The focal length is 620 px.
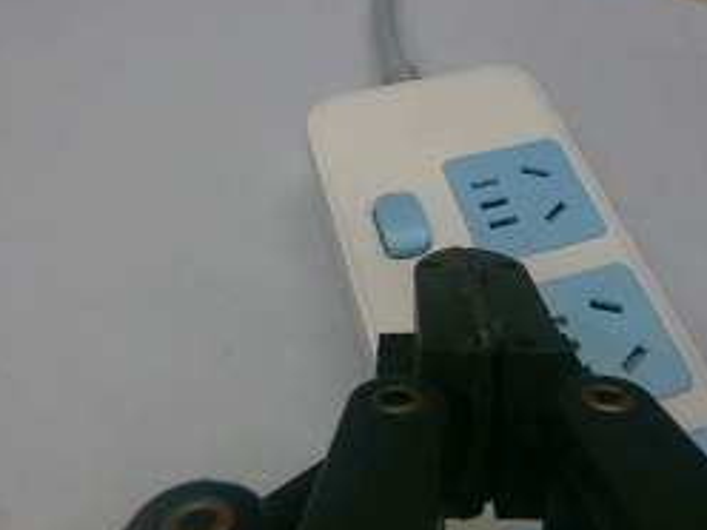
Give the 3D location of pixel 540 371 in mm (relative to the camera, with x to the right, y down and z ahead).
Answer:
(23, 13, 73)

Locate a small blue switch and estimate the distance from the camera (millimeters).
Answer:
[400, 226], 152 millimeters

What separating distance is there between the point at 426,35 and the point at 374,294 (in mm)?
137

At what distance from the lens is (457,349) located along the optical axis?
7.5cm

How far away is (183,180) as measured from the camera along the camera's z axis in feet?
0.673

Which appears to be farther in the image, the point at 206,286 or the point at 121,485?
the point at 206,286

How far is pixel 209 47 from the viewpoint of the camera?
241 millimetres

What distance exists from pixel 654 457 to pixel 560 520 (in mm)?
16

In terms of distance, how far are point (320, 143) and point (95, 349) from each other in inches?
3.25

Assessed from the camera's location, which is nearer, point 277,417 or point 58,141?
point 277,417

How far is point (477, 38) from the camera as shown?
23.9 cm

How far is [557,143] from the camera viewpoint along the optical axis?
167 millimetres

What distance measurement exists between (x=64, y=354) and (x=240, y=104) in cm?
10.3

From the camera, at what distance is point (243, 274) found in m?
0.185

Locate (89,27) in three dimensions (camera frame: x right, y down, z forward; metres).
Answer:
(-0.102, -0.093, 0.251)

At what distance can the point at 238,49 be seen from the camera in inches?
9.46

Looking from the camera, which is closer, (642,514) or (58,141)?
(642,514)

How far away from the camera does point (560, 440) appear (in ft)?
0.221
